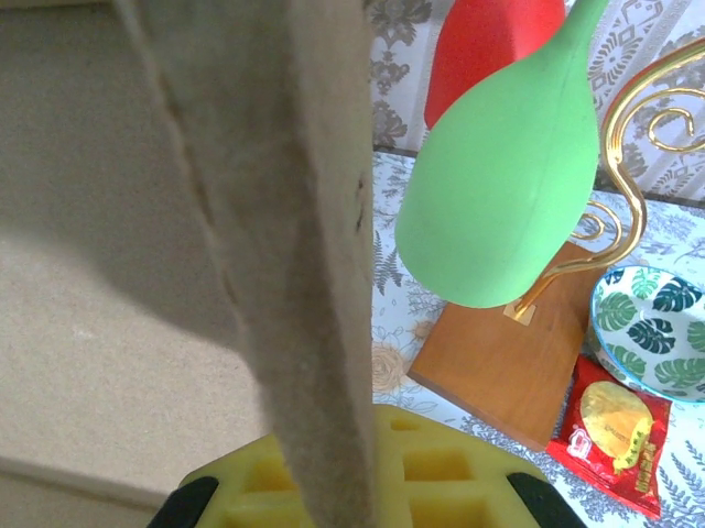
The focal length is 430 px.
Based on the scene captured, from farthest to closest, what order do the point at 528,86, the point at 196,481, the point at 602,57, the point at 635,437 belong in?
1. the point at 602,57
2. the point at 635,437
3. the point at 528,86
4. the point at 196,481

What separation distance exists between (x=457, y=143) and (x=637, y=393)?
31.2 cm

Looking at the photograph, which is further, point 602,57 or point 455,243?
point 602,57

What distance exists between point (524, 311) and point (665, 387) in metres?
0.128

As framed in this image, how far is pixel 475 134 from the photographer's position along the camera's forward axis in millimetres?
164

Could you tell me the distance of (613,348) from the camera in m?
0.387

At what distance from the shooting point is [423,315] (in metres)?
0.404

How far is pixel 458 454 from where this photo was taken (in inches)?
2.73

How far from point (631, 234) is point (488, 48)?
14.9 cm

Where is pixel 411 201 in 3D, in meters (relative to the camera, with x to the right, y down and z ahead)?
(0.026, -0.029, 0.203)

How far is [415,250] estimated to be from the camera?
211mm

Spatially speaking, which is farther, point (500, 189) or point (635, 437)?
point (635, 437)

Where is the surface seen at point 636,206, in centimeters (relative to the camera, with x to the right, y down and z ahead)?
(17.2, -3.5, 26.0)

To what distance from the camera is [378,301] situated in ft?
1.345

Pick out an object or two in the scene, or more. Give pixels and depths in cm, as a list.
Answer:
- wooden board (501, 380): 35.6 cm
- red packet (611, 429): 33.6 cm
- leaf-patterned bowl (661, 325): 39.5 cm

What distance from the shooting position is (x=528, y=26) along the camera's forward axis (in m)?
0.230

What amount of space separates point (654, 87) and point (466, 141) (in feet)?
1.229

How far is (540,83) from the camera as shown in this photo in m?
0.147
